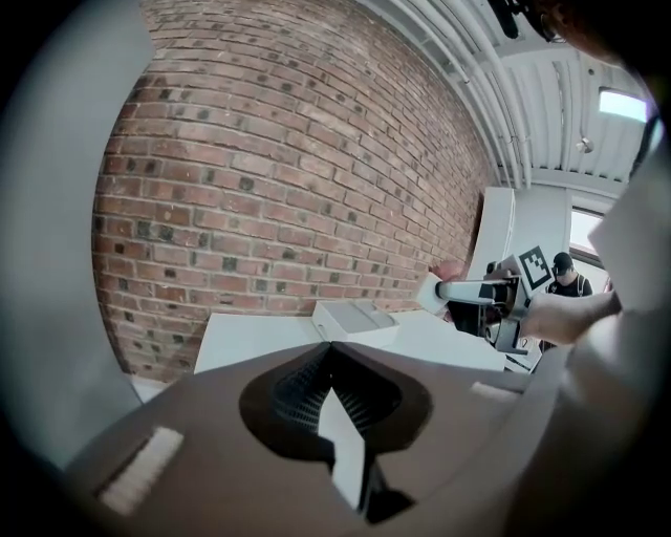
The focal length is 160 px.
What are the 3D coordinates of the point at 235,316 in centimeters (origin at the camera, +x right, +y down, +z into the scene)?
(-31.1, 16.3, 45.2)

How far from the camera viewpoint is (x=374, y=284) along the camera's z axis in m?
0.71

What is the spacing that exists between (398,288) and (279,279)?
0.62 metres

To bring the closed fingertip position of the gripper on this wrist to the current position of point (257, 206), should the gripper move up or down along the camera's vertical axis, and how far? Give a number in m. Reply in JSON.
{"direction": "up", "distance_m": 0.225}

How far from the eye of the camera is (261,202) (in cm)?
41.5

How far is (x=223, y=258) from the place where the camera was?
0.41 meters

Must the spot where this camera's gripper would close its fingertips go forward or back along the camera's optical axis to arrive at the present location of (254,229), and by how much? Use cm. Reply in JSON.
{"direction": "forward", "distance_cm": 31.5}

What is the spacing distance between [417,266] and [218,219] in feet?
3.09

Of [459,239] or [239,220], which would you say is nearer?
[239,220]

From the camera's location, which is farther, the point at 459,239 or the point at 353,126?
the point at 459,239

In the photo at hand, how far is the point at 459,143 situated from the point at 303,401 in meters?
1.55

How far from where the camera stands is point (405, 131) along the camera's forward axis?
563mm

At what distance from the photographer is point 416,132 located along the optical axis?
59.4 cm

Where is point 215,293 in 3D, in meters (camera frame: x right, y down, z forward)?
(-0.356, 0.083, 0.417)

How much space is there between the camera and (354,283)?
654 mm

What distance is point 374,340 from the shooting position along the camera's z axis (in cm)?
45.9

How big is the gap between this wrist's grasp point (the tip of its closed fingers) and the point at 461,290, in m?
0.17

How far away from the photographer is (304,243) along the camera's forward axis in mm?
507

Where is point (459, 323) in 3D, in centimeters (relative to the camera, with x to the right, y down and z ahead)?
(20.7, 9.4, 20.8)

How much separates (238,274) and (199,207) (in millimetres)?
222

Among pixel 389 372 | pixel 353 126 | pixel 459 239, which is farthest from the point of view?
pixel 459 239

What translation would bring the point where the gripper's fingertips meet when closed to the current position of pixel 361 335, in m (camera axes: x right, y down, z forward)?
(0.073, 0.140, 0.307)

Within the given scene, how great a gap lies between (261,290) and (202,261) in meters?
0.20

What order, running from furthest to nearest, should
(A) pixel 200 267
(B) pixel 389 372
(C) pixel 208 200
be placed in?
(A) pixel 200 267 > (C) pixel 208 200 > (B) pixel 389 372

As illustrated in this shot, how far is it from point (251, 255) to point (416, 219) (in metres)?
0.76

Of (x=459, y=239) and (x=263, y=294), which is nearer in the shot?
(x=263, y=294)

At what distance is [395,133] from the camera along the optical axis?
21.46 inches
